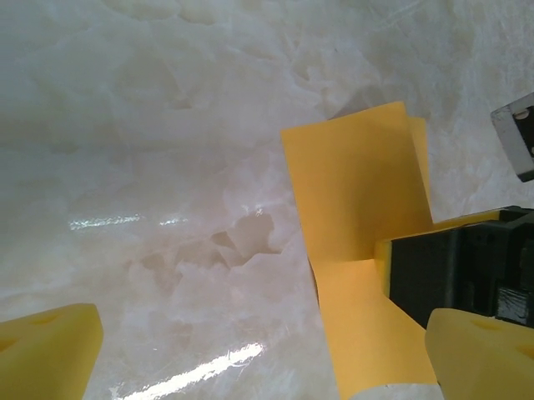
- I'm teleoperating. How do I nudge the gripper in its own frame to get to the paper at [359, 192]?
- 6.6 cm to the right / 2.1 cm down / 13.9 cm forward
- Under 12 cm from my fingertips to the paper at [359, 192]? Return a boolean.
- False
